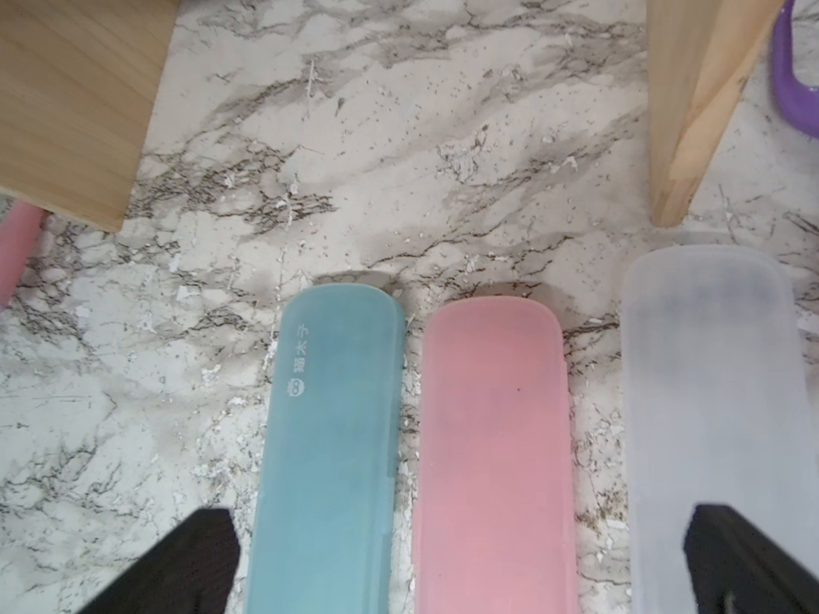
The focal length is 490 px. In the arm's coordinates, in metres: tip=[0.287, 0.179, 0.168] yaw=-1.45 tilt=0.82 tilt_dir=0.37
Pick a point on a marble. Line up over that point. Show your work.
Marble: at (425, 132)
Where the gripper would land: (538, 483)
Gap right in the picture ~ -0.064 m
Gap up in the picture ~ 0.195 m
Picture right, in the arm's axes = (cos(yaw), sin(yaw)) = (cos(-1.45), sin(-1.45)) = (0.121, -0.993)
Picture up, in the arm's axes = (-sin(yaw), cos(yaw)) = (0.993, 0.121)
Move = gap right * picture right + gap up * picture up = -0.064 * (0.121, -0.993) + 0.195 * (0.993, 0.121) = (0.186, 0.087) m
New position = tip + move = (0.287, 0.179) + (0.186, 0.087) = (0.473, 0.266) m
Length of the move = sqrt(0.186**2 + 0.087**2) = 0.205 m
Lined up before moving (within 0.02 m)? 0.205 >= 0.02, so no
